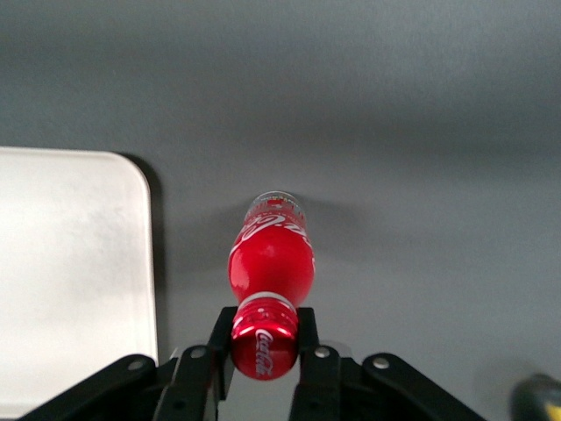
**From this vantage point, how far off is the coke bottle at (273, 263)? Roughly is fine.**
~17 cm

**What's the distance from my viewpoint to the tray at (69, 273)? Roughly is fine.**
~30 cm

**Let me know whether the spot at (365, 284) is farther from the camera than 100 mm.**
Yes

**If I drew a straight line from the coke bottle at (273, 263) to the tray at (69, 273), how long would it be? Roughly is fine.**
~23 cm

